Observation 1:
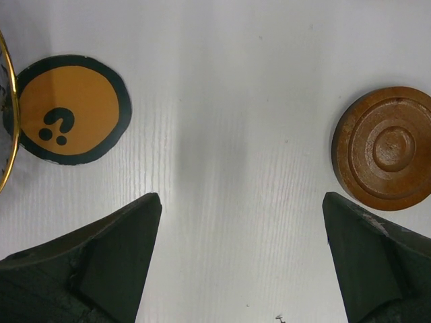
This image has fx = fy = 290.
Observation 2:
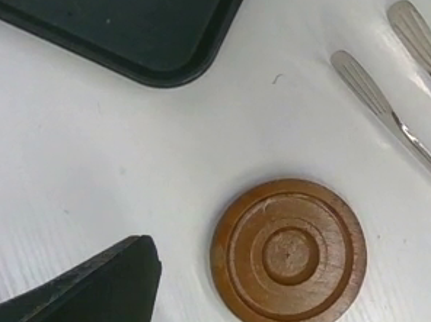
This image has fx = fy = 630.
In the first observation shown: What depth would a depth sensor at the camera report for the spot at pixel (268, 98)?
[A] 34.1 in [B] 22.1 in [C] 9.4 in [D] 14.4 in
[C] 9.4 in
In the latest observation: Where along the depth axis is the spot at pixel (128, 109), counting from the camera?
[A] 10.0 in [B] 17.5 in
[B] 17.5 in
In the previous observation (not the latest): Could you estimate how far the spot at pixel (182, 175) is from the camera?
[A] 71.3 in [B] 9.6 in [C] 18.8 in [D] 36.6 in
[B] 9.6 in
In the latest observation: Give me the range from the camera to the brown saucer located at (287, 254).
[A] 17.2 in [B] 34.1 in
[A] 17.2 in
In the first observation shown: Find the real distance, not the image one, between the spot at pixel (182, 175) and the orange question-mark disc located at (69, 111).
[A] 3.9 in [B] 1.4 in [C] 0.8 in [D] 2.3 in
[A] 3.9 in
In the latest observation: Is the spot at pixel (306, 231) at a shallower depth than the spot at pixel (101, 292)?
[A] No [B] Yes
[A] No
